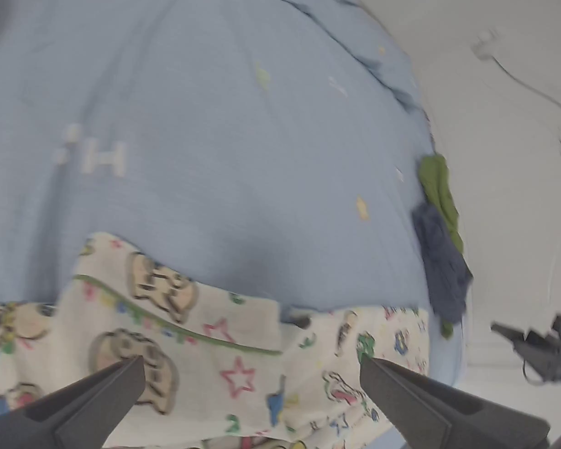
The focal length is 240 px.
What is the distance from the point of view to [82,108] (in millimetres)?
129

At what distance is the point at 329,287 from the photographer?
0.257 meters

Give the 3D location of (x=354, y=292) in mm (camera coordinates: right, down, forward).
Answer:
(94, 84, 287)

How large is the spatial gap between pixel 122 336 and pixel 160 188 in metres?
0.106

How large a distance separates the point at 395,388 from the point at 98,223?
0.175 meters

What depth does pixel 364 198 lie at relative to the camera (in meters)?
0.359

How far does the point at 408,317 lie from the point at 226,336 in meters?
0.346

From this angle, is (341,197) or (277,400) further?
(341,197)

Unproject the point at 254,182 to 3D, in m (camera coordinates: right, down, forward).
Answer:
(-0.024, -0.040, 0.220)

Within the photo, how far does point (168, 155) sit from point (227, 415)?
18.8cm

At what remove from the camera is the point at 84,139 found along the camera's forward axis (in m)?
0.128

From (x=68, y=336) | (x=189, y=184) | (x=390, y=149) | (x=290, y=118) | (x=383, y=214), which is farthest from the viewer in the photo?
(x=390, y=149)

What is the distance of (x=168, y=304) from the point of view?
13.5 cm

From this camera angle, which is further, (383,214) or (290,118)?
(383,214)

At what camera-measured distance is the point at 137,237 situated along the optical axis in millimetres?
140

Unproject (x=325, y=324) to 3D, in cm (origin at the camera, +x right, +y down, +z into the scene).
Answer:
(4.6, 9.7, 22.1)

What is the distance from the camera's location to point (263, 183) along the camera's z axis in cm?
22.8

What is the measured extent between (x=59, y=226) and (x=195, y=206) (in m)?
0.097

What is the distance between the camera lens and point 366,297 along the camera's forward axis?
30.4 centimetres

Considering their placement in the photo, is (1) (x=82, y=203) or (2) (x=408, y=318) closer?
(1) (x=82, y=203)

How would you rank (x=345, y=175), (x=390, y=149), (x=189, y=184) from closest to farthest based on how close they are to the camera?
(x=189, y=184) < (x=345, y=175) < (x=390, y=149)

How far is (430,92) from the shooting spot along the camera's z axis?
3.323 feet

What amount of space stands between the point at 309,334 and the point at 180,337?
0.121 meters
